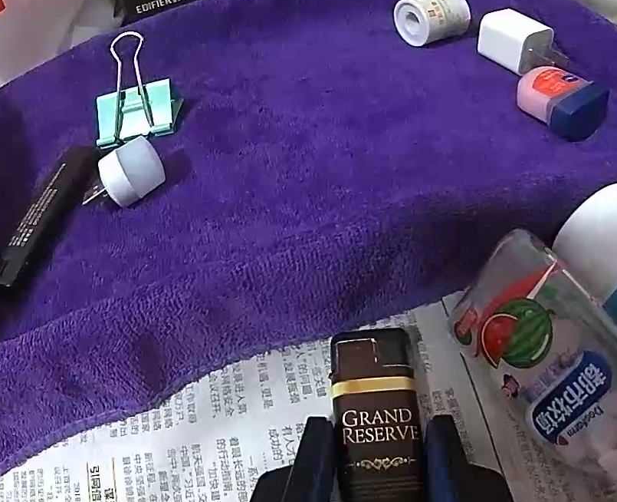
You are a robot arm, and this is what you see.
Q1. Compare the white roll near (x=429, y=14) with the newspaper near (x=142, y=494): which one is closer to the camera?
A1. The newspaper.

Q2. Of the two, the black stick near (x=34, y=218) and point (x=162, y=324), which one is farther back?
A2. The black stick near (x=34, y=218).

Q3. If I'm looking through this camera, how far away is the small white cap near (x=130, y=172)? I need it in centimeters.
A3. About 17.5 centimeters.

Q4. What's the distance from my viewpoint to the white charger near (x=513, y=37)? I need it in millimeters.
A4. About 198 millimeters.

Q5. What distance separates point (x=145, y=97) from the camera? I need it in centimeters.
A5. About 20.9 centimeters.

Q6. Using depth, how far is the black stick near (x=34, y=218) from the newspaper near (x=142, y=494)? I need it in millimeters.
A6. About 125 millimeters.

